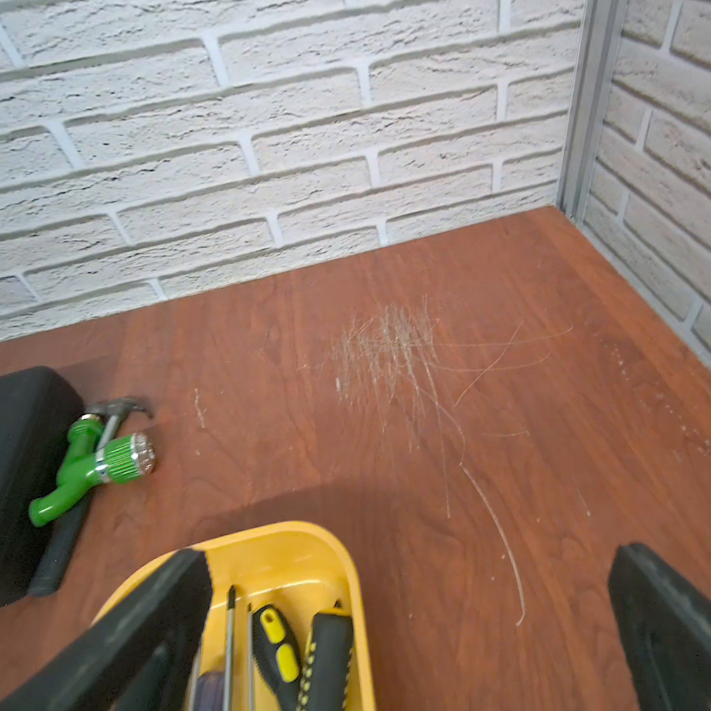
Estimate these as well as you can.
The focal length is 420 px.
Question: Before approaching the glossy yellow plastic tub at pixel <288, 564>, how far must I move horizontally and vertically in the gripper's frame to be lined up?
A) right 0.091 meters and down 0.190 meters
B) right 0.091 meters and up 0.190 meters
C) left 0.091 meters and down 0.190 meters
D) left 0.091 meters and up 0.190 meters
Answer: C) left 0.091 meters and down 0.190 meters

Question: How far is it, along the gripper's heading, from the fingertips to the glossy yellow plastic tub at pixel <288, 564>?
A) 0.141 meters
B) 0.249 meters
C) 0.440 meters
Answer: A) 0.141 meters

